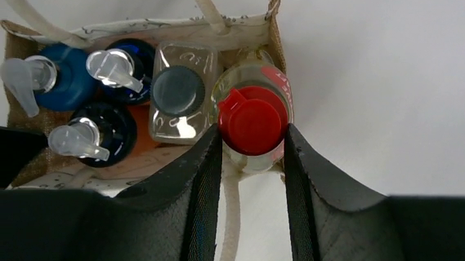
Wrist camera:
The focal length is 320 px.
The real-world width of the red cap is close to 2.8 cm.
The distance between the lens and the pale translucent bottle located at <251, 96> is 13.2 cm.
